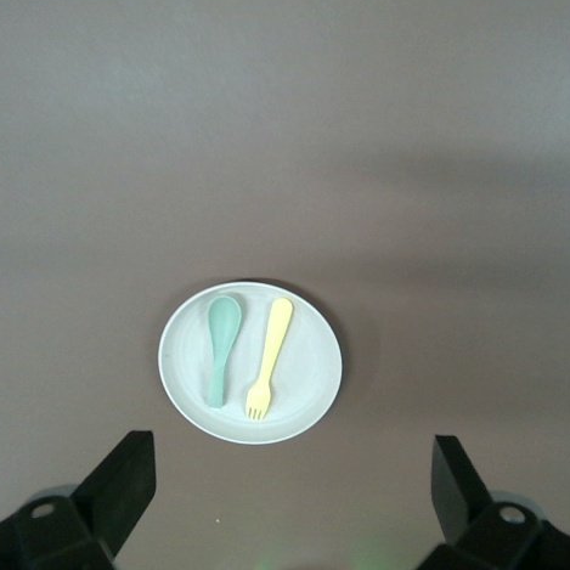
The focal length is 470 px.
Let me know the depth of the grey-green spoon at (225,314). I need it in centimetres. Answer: It's 50.3 cm away.
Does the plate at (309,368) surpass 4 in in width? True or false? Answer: True.
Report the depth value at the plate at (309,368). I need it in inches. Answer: About 20.9 in.
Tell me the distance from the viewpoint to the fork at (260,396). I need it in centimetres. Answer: Maybe 53.4 cm.
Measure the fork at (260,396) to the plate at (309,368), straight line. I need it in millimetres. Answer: About 64 mm.
